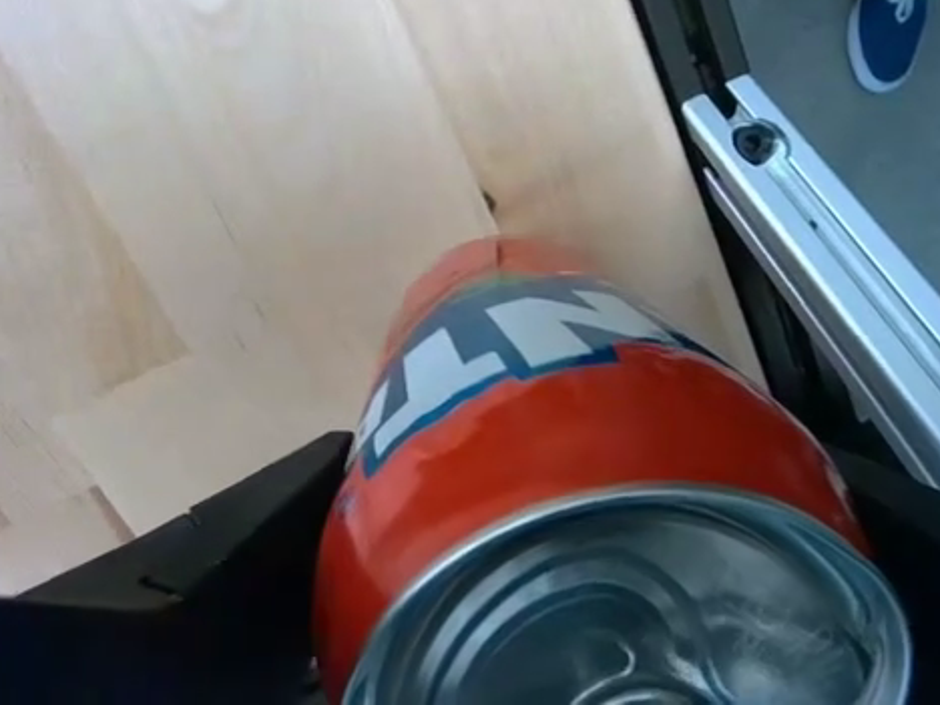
relative position of the metal rail at (x=882, y=326) wrt fingertips in gripper coords
Measure in mm. Write numbers in words.
Answer: Right: seventy millimetres, up: thirteen millimetres, forward: thirty-five millimetres
What about the orange soda can at (x=583, y=483), within 25 millimetres of the jaw tips? Answer yes or no.
Answer: No
